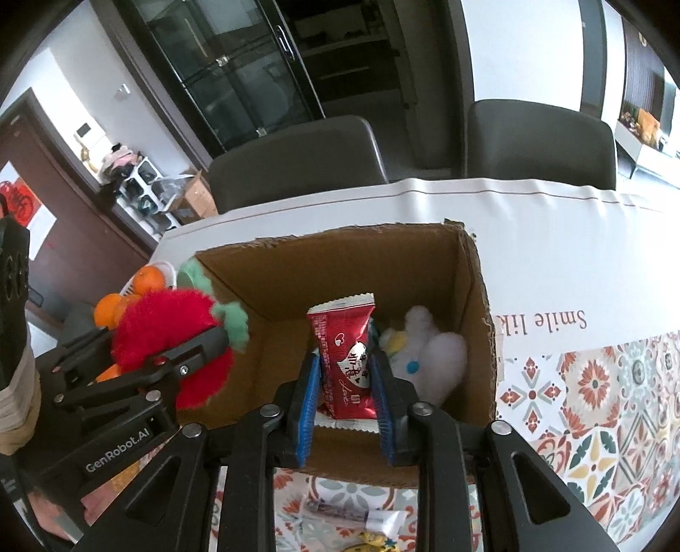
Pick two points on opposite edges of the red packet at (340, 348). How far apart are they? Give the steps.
Physical size ~ 5.8 cm
Edges: (340, 298), (342, 419)
Size in the image = sqrt((342 - 340)**2 + (419 - 298)**2) = 121 px
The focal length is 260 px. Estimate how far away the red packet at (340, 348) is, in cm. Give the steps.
Distance from the camera = focal length * physical size / size in the image = 260 * 5.8 / 121 = 12.5 cm
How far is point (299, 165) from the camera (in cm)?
43.0
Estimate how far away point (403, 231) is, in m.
0.161
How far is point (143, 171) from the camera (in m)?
1.168
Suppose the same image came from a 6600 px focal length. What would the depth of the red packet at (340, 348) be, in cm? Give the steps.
Distance from the camera = focal length * physical size / size in the image = 6600 * 5.8 / 121 = 316.4 cm
